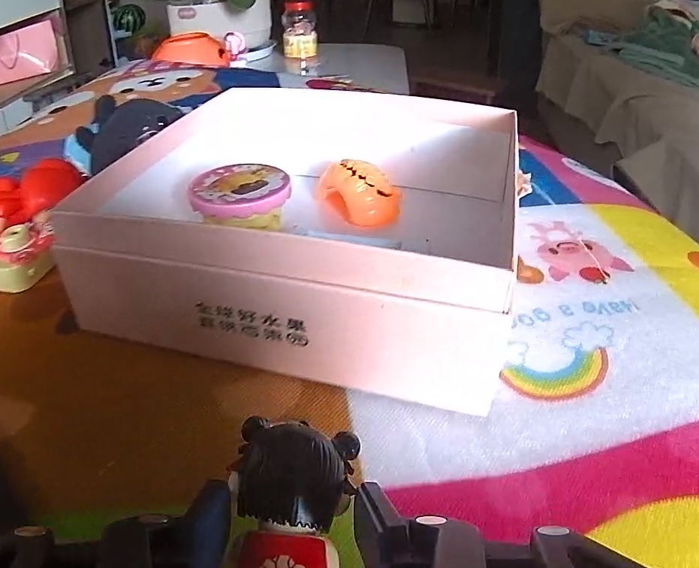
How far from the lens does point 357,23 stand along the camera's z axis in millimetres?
3924

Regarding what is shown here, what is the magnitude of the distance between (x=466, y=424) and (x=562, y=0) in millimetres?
1951

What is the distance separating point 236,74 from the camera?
61.1 centimetres

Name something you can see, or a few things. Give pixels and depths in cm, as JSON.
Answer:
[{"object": "orange toy", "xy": [358, 192], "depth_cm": 33.1}, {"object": "flower pot", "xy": [219, 16], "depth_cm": 116.5}, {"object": "pink round toy", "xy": [238, 192], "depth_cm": 28.2}, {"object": "sofa", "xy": [683, 131], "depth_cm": 88.5}, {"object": "pink box", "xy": [283, 312], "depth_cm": 21.3}]

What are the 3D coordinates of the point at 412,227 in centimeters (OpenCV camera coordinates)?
(3.8, -3.5, 33.6)

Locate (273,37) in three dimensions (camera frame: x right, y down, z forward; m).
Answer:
(-0.178, -0.637, 1.329)

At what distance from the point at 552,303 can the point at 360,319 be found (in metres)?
0.12

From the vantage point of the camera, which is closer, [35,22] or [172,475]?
[172,475]

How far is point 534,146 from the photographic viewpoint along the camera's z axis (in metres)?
0.46

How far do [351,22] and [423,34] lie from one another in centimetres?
56.8

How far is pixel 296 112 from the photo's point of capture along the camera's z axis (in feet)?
1.18

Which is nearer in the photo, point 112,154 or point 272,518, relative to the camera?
point 272,518

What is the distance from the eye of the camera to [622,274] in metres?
0.29

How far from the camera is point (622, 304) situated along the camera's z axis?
269mm

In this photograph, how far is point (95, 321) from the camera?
0.824ft

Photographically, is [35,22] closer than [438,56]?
Yes

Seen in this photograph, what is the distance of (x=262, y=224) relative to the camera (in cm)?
28.0

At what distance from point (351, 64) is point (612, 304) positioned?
1086 mm
